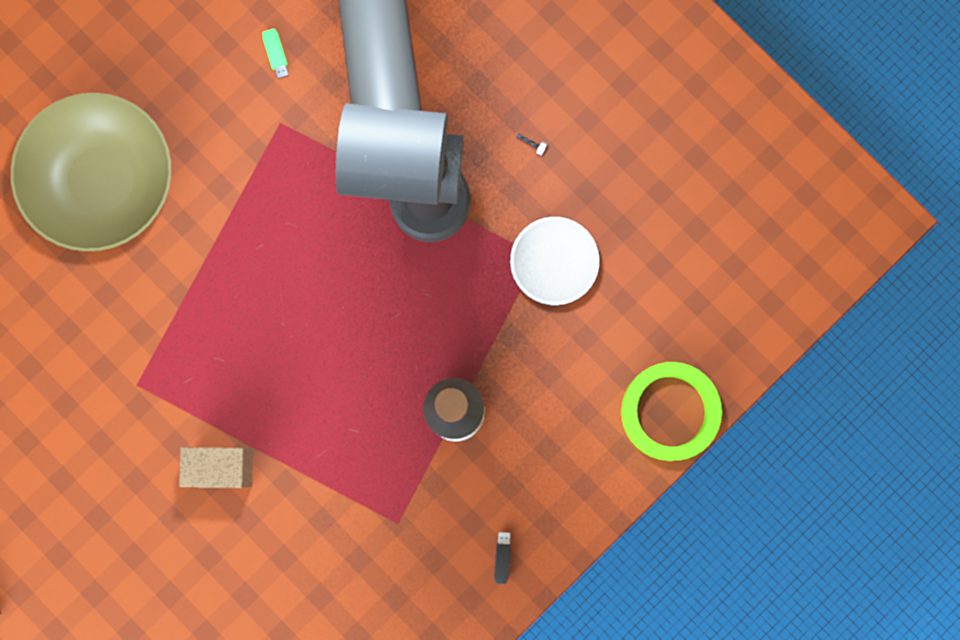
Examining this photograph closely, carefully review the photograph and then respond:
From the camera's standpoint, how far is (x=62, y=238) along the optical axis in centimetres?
153.3

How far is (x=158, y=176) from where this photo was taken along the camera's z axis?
1.55 meters

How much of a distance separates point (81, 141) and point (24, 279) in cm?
16.3

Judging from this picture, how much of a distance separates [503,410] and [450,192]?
29.8cm

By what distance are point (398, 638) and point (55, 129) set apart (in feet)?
2.17

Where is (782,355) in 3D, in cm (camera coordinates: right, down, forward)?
(32.6, 3.8, 154.9)

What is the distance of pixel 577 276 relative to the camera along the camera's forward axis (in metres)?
1.55

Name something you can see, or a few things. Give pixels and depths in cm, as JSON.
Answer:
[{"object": "bowl", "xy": [90, 171], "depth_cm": 156.9}, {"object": "USB stick", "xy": [275, 53], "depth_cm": 157.6}]

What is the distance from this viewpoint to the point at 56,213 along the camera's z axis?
5.100 feet

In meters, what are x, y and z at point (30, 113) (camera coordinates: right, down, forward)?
(-0.495, -0.227, 1.580)

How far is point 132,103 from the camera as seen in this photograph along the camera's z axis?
1.54 meters

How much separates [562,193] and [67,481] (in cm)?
61.7

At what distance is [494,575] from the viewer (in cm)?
151.7

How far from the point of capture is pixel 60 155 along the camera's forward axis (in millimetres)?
1567

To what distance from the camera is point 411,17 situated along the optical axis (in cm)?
158.8
